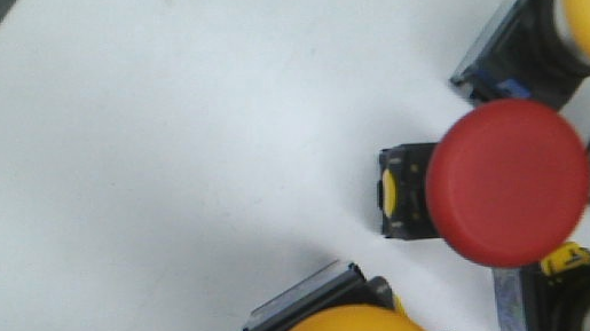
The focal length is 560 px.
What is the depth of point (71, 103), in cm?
18.3
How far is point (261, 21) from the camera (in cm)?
19.0
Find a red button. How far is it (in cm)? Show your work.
Location: (509, 168)
Opposite edges: (448, 243), (568, 123)
Span in pixels = sqrt((568 - 448)^2 + (243 - 123)^2) = 170 px
True span ≈ 3.8 cm
Depth = focal length * true span / span in pixels = 560 * 3.8 / 170 = 12.5 cm
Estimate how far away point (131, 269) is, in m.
0.189
